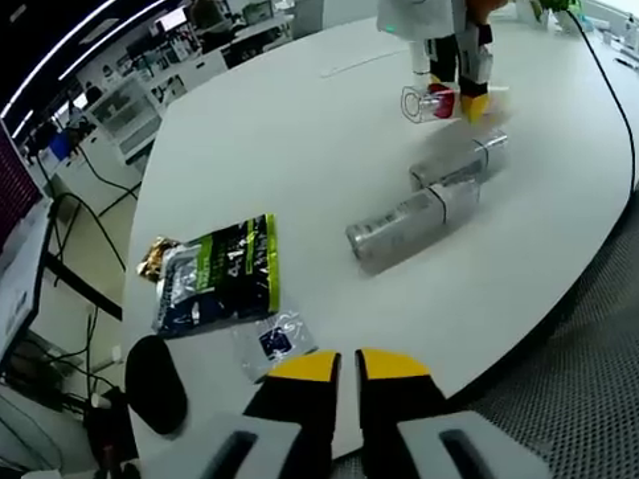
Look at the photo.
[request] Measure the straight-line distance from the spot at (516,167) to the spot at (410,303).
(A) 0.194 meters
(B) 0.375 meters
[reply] A
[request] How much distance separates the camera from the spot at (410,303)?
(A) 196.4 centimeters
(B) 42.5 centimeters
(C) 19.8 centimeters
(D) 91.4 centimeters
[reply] C
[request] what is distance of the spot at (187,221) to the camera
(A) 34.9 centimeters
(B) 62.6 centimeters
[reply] A
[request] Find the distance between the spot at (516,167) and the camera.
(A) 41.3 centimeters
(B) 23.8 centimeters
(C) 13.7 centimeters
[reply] B
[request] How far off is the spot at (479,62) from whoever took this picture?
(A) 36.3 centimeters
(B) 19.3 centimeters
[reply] B
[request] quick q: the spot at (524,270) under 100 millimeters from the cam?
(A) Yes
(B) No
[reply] B
